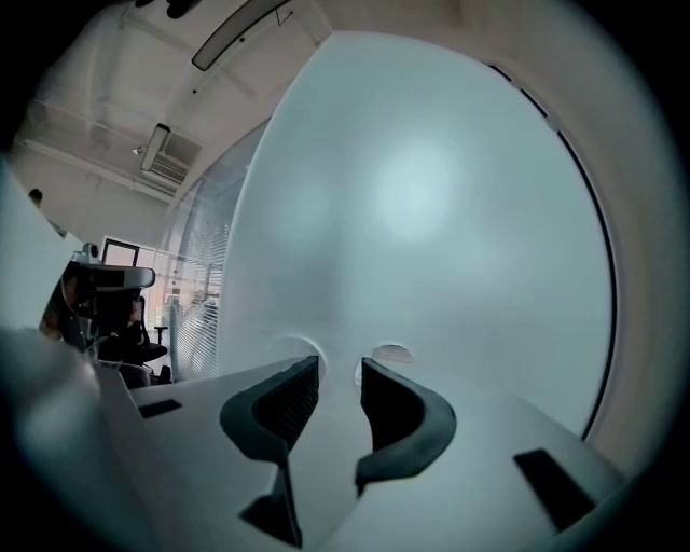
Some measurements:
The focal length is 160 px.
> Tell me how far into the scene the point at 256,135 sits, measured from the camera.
Around 89.5 cm
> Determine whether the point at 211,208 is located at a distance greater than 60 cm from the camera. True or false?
True
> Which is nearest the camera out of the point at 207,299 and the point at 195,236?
The point at 207,299
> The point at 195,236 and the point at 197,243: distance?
Around 11.7 cm
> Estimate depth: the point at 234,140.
Around 107.9 cm
